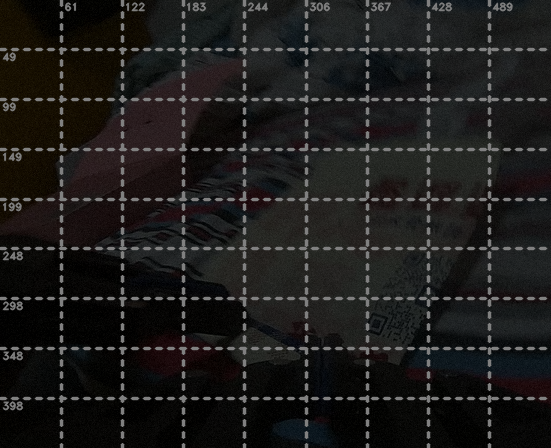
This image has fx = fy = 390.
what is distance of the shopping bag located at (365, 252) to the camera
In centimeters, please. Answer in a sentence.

From the lens, the shopping bag located at (365, 252) is about 19.6 centimetres away.

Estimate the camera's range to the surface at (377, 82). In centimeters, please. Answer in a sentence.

In camera coordinates, the surface at (377, 82) has a depth of 67.1 centimetres.

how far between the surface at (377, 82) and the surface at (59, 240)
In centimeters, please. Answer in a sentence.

The surface at (59, 240) lies at a distance from the surface at (377, 82) of about 58.1 centimetres.

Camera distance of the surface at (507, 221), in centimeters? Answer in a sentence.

Measured from the camera, the surface at (507, 221) is 18.9 centimetres away.

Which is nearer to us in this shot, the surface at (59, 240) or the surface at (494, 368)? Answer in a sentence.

Between the surface at (59, 240) and the surface at (494, 368), the one closer to the camera is the surface at (494, 368).

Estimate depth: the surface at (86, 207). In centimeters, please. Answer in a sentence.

As far as I can tell, the surface at (86, 207) is 40.7 centimetres from the camera.

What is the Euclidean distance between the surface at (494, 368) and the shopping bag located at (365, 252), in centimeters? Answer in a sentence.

distance from the surface at (494, 368) to the shopping bag located at (365, 252) is roughly 9.0 centimetres

